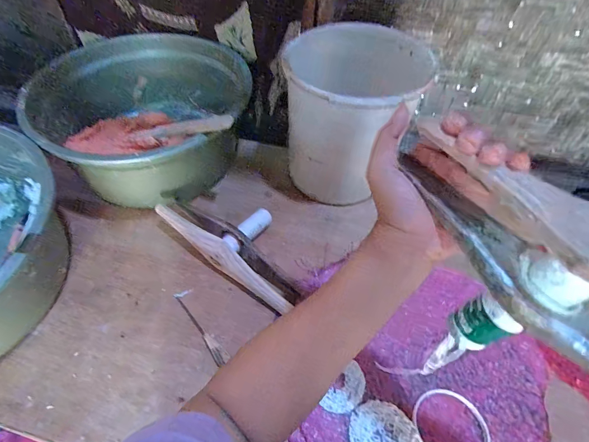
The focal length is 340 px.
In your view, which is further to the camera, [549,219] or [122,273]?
[122,273]

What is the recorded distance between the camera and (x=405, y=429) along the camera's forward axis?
44.9 cm

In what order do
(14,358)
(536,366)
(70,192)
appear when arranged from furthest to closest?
(70,192) > (536,366) > (14,358)

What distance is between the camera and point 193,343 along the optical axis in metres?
0.499

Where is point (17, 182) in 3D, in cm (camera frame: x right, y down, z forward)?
(-51.2, -7.1, 57.5)

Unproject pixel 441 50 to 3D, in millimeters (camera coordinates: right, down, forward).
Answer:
(302, -358, 749)

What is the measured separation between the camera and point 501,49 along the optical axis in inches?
28.56

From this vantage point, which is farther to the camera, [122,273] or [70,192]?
[70,192]

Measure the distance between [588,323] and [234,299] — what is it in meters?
0.440

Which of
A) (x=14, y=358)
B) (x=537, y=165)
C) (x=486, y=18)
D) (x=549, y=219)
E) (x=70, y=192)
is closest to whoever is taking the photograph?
(x=549, y=219)

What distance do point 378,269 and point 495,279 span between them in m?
0.078

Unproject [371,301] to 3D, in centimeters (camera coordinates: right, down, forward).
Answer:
(6.2, 6.8, 29.3)

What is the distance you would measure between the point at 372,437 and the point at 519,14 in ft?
2.499

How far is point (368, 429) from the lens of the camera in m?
0.446

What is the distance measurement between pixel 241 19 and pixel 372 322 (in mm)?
638

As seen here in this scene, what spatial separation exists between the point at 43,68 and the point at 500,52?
3.048ft

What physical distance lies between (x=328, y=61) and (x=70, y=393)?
2.200ft

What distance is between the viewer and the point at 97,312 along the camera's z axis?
19.75 inches

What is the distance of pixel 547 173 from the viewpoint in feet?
2.961

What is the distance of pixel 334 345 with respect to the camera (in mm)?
296

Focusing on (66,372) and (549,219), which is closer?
(549,219)

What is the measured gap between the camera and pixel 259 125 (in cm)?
75.2

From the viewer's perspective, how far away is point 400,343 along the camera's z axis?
0.522 metres
